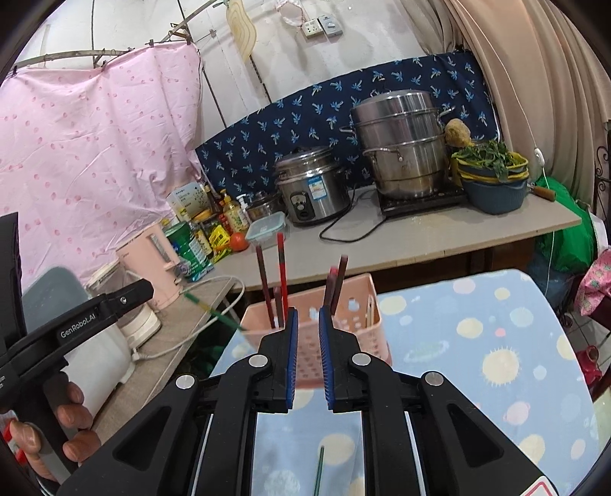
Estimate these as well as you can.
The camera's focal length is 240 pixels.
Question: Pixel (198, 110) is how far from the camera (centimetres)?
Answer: It's about 103.1cm away.

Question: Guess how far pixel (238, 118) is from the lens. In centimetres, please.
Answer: Pixel (238, 118) sits about 105.4cm away.

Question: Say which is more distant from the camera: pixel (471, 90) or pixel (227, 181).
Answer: I'd go with pixel (227, 181).

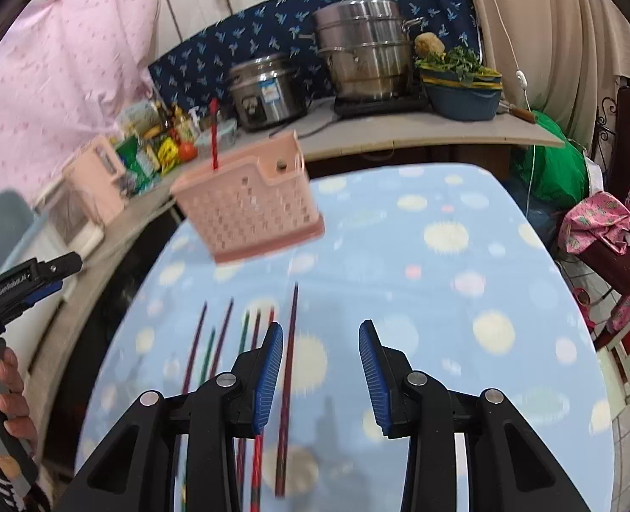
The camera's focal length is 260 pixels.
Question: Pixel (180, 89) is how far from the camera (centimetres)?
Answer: It's about 95.7cm away.

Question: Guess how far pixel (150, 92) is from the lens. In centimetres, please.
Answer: Pixel (150, 92) sits about 92.8cm away.

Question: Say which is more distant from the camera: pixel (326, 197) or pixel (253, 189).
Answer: I'd go with pixel (326, 197).

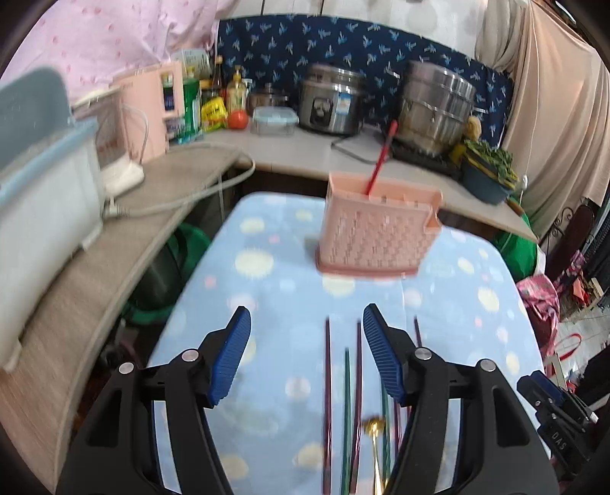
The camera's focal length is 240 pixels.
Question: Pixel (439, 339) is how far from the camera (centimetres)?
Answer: It's about 29.5cm away.

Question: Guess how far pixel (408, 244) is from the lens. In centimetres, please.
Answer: Pixel (408, 244) sits about 32.9cm away.

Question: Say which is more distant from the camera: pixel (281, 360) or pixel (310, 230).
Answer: I'd go with pixel (310, 230).

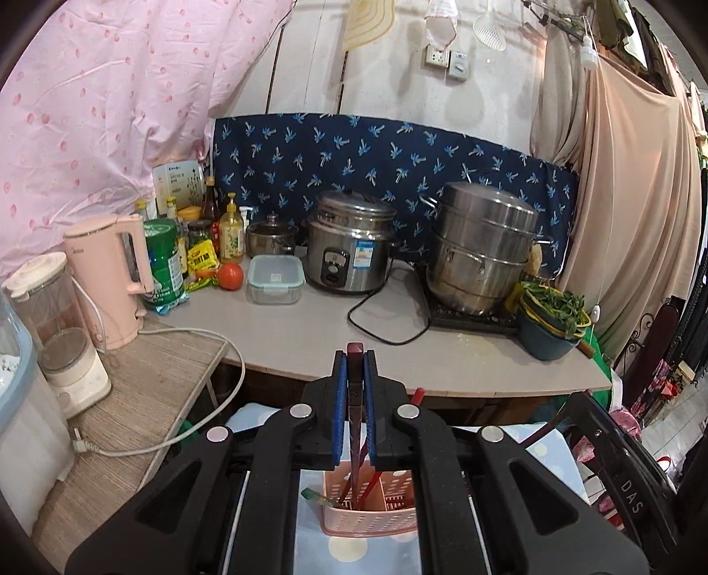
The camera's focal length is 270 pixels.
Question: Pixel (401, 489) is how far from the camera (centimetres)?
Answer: It's about 29.7cm away.

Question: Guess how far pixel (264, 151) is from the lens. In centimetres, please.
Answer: Pixel (264, 151) sits about 86.5cm away.

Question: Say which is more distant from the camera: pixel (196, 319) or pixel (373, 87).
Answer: I'd go with pixel (373, 87).

